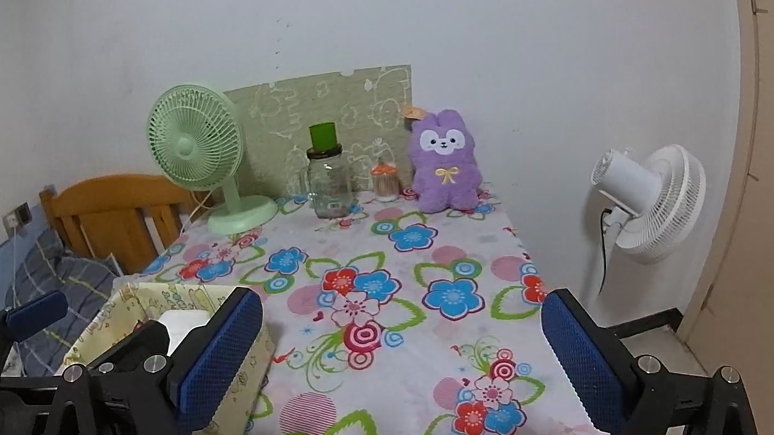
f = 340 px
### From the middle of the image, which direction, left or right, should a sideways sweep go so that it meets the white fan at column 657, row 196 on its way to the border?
right

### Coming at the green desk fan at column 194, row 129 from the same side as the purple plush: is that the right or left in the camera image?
right

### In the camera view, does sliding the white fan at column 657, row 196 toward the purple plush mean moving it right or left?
left

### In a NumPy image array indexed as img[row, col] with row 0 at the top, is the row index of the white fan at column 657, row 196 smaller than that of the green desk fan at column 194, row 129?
no

